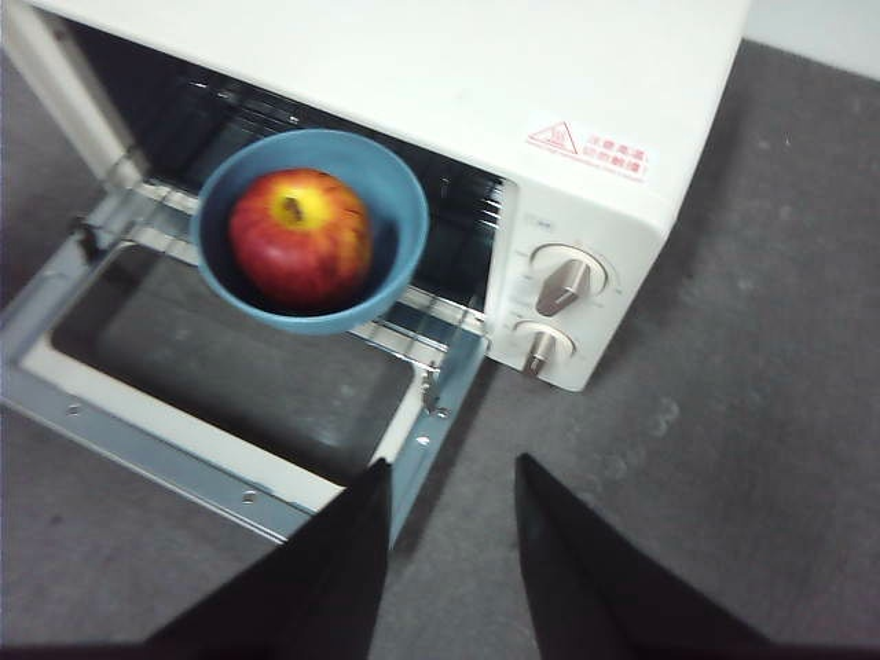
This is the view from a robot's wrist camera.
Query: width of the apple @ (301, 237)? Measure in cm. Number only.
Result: 7.2
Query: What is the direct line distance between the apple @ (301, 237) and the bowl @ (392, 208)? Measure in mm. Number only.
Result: 68
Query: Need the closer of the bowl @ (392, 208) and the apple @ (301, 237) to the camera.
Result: apple
